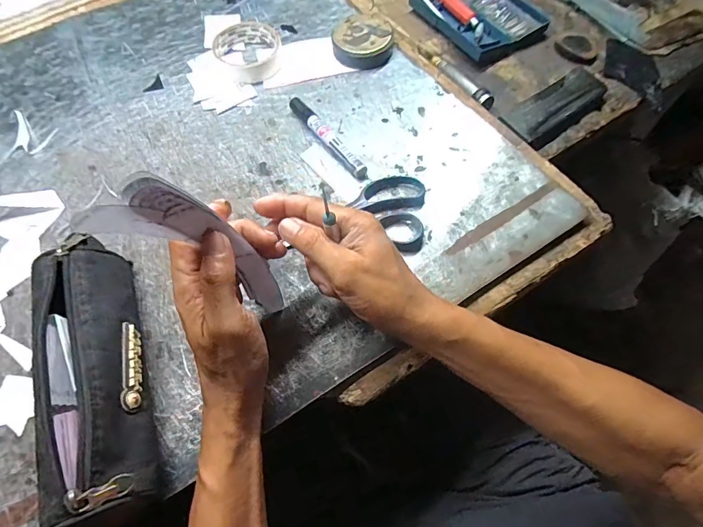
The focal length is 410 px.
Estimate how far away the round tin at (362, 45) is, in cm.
51.7
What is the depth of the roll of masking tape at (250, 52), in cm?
51.3
